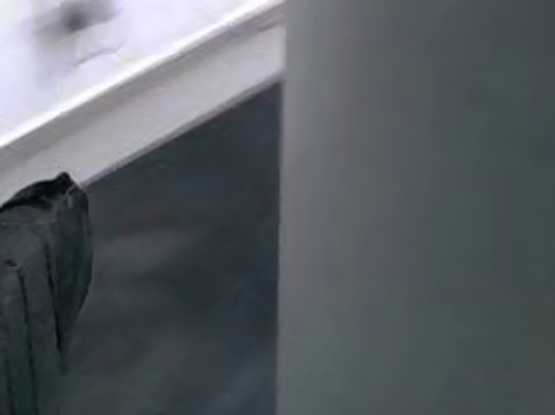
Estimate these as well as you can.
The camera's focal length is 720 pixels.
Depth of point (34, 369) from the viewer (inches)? 3.0 inches
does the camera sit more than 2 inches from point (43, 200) Yes
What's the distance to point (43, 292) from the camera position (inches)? 3.2 inches
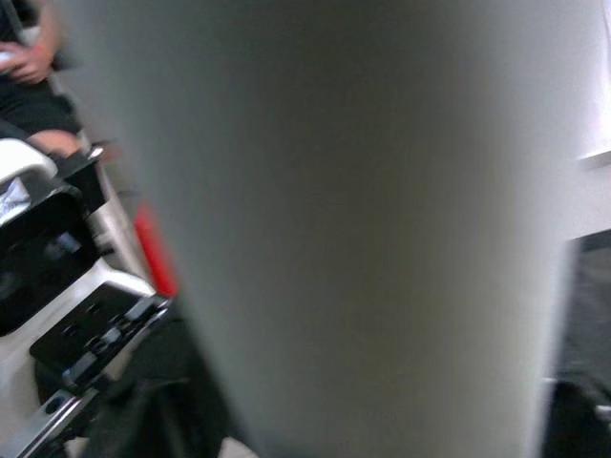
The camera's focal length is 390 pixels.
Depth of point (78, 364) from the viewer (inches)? 5.1 inches
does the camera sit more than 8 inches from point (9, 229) No
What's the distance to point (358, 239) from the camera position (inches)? 1.9 inches
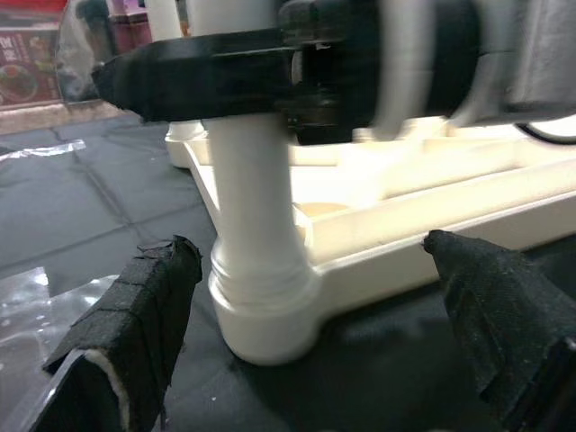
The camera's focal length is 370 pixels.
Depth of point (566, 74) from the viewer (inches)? 4.2 inches
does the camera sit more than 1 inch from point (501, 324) Yes
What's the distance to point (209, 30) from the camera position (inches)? 4.5 inches
